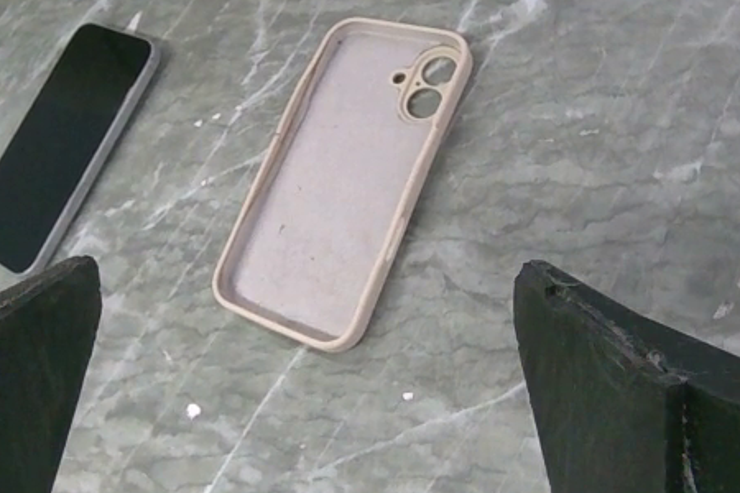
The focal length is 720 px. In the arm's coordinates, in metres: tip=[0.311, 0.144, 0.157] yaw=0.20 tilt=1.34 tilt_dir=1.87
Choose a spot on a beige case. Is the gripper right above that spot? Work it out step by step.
Beige case: at (347, 163)
Where the gripper would land: (474, 390)
Error right in the picture ~ -0.047 m
Error up in the picture ~ 0.103 m
Picture right, in the arm's axes = (cos(yaw), sin(yaw)) = (cos(0.20), sin(0.20)) = (0.980, 0.199)
Picture up, in the arm's axes = (-sin(yaw), cos(yaw)) = (-0.199, 0.980)
Move = error right * picture right + error up * picture up = -0.047 * (0.980, 0.199) + 0.103 * (-0.199, 0.980) = (-0.067, 0.092) m
Goal = tip + move = (0.311, 0.144) + (-0.067, 0.092) = (0.244, 0.236) m
Length of the move = sqrt((-0.067)**2 + 0.092**2) = 0.114 m
Lined up (within 0.02 m)? 0.114 >= 0.02, so no
